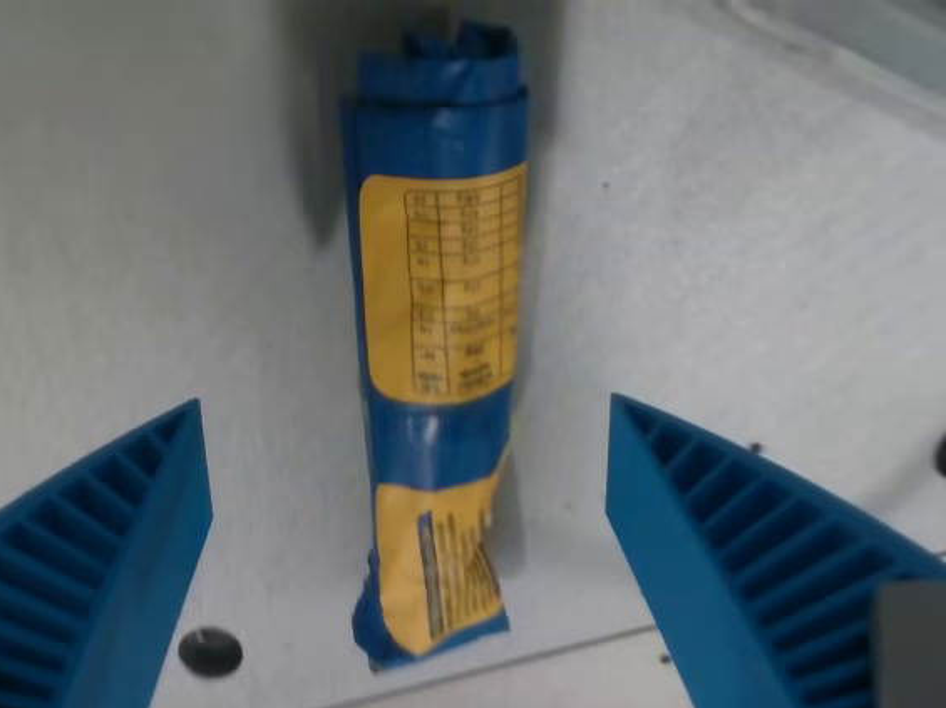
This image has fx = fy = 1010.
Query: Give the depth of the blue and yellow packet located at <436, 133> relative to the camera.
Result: 19.2 cm
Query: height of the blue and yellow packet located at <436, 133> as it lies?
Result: 3.5 cm
